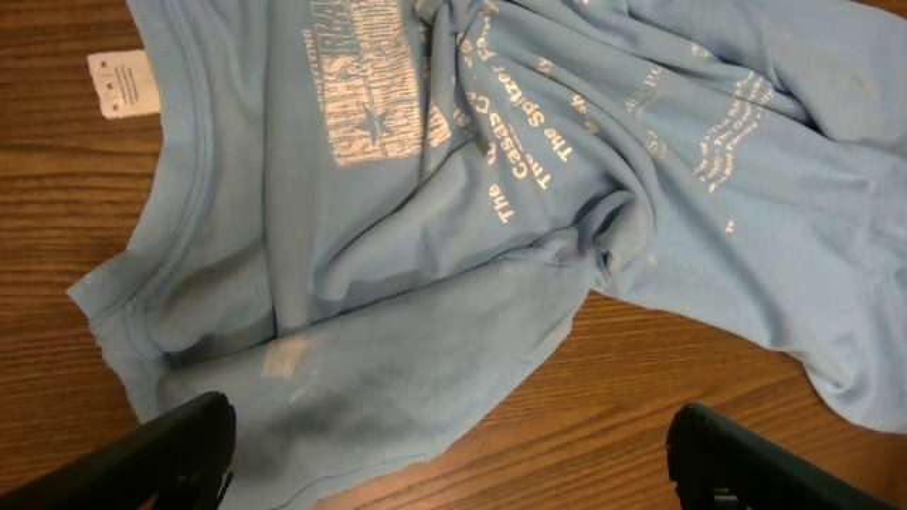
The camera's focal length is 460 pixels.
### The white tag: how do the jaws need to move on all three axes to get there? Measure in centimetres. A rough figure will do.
Reaching the white tag means the fingers travel 14 cm left, 6 cm up and 14 cm forward.

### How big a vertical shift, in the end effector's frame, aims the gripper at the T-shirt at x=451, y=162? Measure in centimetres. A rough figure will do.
From the hand camera's perspective, the T-shirt is offset from the gripper centerline by 1 cm up.

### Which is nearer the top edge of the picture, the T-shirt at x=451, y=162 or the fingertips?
The T-shirt at x=451, y=162 is closer to the top edge than the fingertips.

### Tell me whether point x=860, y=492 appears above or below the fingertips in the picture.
Point x=860, y=492 appears below the fingertips in the picture.

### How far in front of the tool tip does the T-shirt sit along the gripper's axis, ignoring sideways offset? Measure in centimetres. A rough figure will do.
In the pointing direction, the distance still to close between the jaws and the T-shirt is 16 cm.

